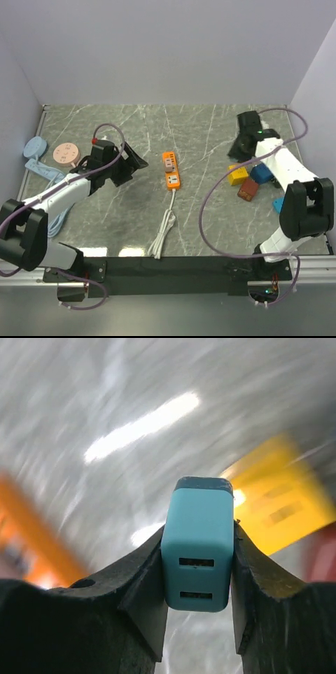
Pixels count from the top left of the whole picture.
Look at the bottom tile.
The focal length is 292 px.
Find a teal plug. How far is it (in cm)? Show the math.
Position in the image: (197, 555)
Edge pixels: (160, 544), (233, 544)
Span in the image = 233 - 160 = 73 px
Real span ~ 2.5 cm
Distance from the camera = focal length * real span / span in the image = 292 * 2.5 / 73 = 10.0 cm
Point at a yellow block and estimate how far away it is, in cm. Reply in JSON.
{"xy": [283, 500], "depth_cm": 18.0}
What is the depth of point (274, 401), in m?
0.217
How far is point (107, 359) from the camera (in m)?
0.228
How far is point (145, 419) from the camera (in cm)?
24.0
